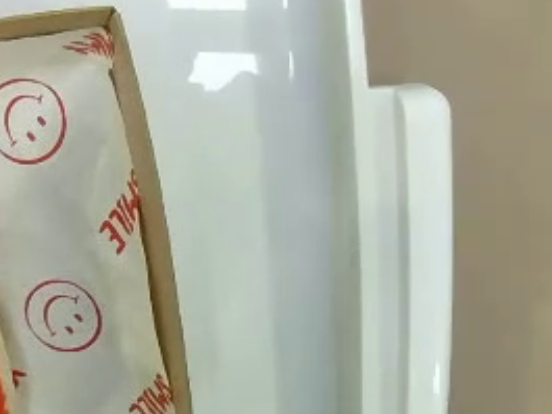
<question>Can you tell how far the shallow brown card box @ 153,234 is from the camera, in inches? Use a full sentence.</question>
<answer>The shallow brown card box @ 153,234 sits 6 inches from the camera.</answer>
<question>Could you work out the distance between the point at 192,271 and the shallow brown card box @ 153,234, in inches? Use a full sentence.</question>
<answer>A straight line from the point at 192,271 to the shallow brown card box @ 153,234 would be 1 inch long.</answer>
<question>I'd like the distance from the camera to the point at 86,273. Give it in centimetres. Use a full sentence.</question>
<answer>The point at 86,273 appears at a camera distance of 16 centimetres.</answer>
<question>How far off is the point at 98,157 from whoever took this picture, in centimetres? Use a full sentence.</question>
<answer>From where the picture was taken, the point at 98,157 is about 15 centimetres away.</answer>
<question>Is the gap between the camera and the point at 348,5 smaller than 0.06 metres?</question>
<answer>No.</answer>
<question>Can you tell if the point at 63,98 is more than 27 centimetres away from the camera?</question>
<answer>No.</answer>
